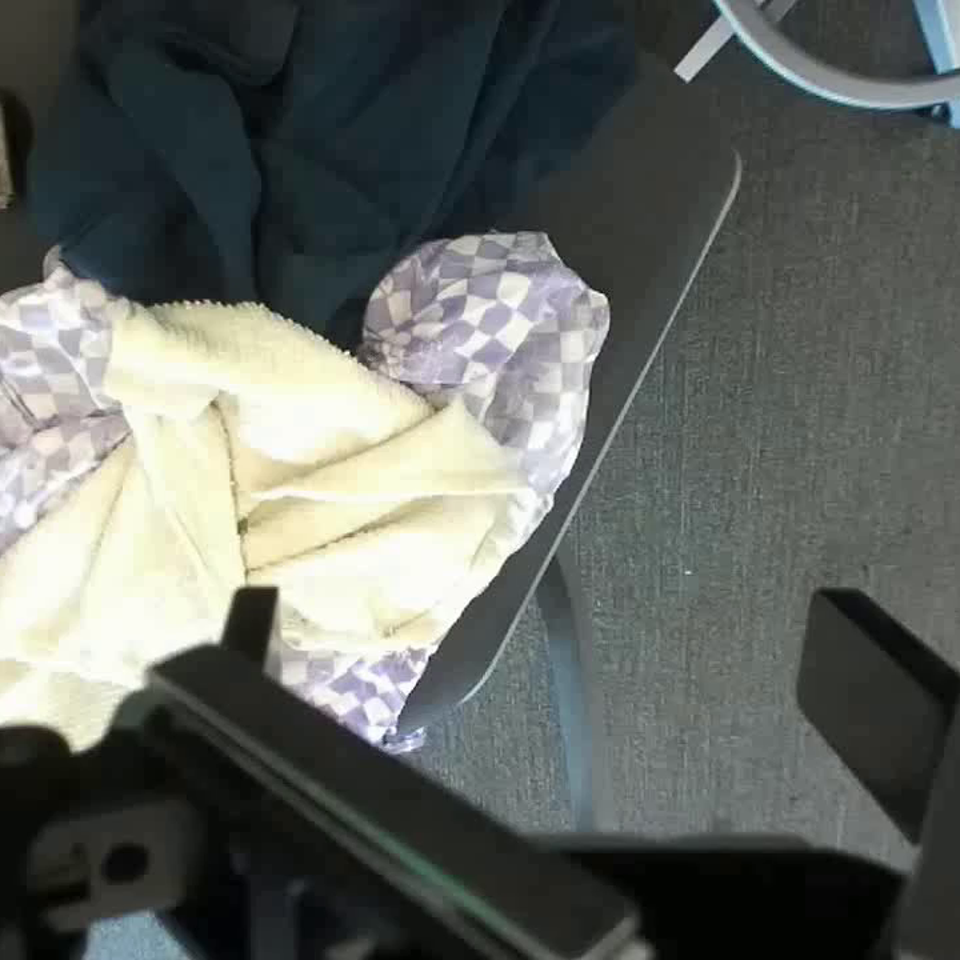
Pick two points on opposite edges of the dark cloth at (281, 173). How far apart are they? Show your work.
Real size ≈ 23.6 cm
Endpoints: (27, 173), (550, 173)
Size in the image = 550 - 27 = 523 px
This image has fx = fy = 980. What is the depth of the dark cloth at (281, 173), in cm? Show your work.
Distance from the camera = focal length × real size / size in the image = 980 × 23.6 / 523 = 44.2 cm
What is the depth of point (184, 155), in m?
0.389
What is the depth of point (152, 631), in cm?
52.8
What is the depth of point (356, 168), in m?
0.430
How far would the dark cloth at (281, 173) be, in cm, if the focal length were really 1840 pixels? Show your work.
Distance from the camera = focal length × real size / size in the image = 1840 × 23.6 / 523 = 83.0 cm
